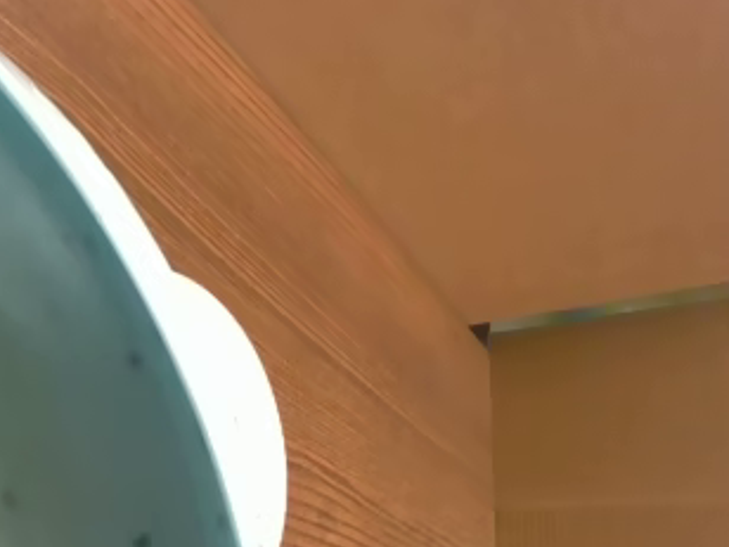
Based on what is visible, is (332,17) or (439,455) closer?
(332,17)

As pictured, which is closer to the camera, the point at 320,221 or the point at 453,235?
the point at 320,221

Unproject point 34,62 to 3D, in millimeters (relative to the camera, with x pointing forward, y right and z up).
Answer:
(367, -163, 104)

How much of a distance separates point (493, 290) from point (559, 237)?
108 mm

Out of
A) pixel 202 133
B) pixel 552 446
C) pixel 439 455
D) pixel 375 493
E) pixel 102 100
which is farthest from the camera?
pixel 552 446

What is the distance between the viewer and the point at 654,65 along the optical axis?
1.860 feet

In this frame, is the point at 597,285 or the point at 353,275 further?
the point at 597,285

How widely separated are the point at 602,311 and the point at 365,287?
31.5 cm

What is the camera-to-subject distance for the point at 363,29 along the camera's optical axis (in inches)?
21.05

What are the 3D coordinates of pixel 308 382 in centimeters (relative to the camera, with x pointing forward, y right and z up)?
(53.5, -4.0, -7.7)

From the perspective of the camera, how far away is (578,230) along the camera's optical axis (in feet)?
2.409

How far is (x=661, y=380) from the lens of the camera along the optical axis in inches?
31.06

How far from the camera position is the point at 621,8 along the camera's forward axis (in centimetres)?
52.6

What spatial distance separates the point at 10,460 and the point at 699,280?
2.600 feet

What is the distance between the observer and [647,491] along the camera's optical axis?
751 millimetres

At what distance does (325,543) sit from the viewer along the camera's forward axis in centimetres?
50.5

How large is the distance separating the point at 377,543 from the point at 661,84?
1.274ft

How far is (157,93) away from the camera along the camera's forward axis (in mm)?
453

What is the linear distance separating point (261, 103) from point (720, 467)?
0.524 m

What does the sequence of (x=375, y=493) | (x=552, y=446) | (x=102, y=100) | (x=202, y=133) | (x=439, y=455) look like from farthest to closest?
(x=552, y=446) > (x=439, y=455) > (x=375, y=493) > (x=202, y=133) > (x=102, y=100)

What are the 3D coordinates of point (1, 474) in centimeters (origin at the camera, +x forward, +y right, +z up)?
(11.2, -5.7, -3.2)

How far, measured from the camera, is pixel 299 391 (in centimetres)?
51.8

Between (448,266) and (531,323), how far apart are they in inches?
5.75
